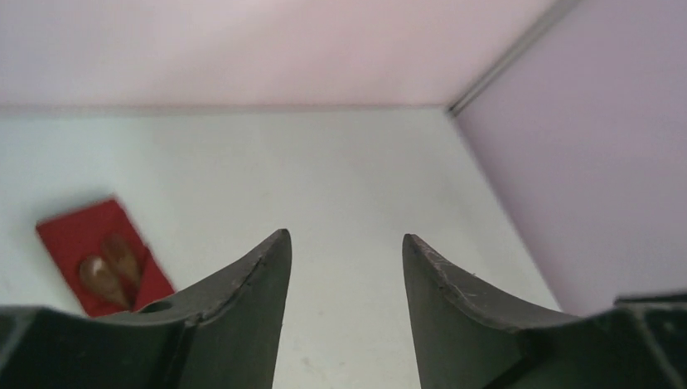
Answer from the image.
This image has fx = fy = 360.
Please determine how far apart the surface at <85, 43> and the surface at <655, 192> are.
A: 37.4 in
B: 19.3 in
A
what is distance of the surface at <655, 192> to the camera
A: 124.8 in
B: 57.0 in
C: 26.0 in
C
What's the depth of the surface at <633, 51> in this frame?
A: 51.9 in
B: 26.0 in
B
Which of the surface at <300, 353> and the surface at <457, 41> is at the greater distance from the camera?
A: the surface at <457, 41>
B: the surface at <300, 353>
A
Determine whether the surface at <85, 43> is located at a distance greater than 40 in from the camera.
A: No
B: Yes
A
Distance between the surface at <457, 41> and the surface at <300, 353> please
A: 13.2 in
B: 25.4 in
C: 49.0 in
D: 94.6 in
B
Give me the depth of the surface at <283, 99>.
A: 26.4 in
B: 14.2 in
A
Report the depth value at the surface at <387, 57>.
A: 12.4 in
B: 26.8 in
B
